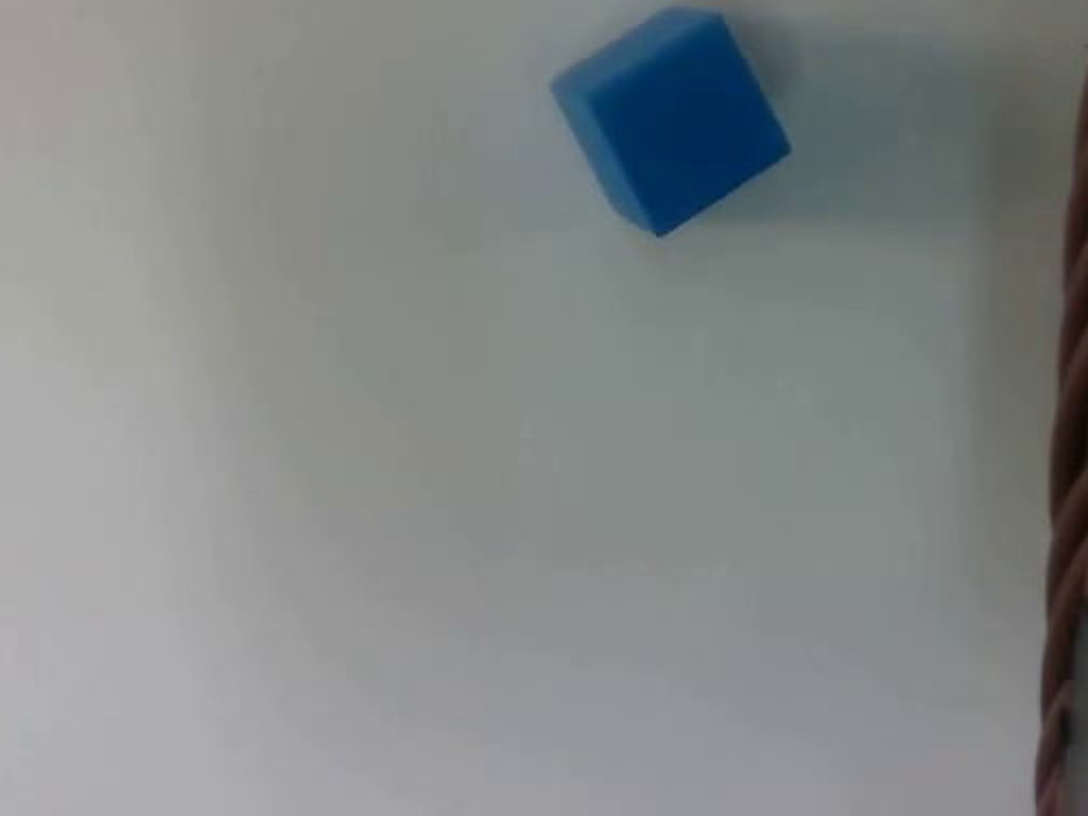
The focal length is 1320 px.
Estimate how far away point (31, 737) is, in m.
0.25
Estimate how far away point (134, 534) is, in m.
0.25
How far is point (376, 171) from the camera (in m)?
0.25
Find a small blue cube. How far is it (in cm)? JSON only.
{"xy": [672, 119], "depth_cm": 23.7}
